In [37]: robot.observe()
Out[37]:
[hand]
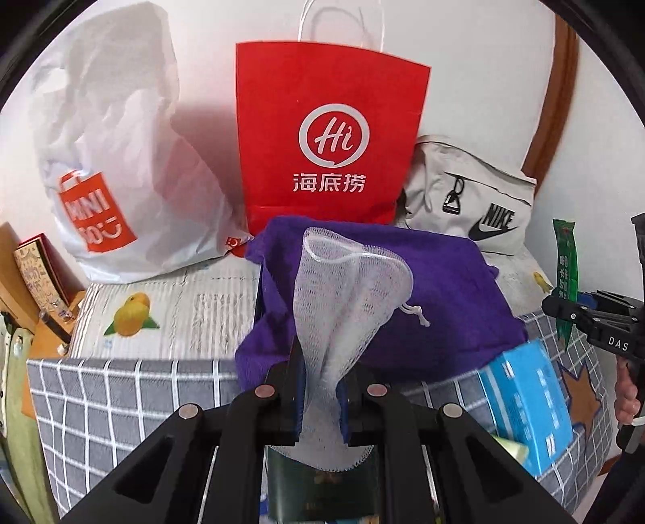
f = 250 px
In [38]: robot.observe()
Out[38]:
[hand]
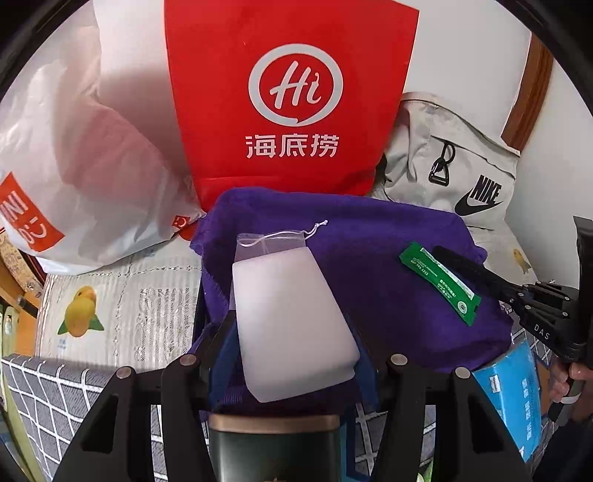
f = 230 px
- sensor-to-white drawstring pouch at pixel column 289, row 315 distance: 103 mm
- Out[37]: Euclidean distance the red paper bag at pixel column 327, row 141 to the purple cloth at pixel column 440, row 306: 253 mm
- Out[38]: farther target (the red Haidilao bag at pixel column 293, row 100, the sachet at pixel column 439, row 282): the sachet
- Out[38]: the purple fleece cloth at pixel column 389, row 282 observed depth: 231 mm
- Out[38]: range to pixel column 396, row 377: 68 mm
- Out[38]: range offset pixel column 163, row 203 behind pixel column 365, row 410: 62 mm
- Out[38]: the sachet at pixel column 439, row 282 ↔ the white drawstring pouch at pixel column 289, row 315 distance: 215 mm
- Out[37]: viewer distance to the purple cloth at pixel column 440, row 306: 299 mm
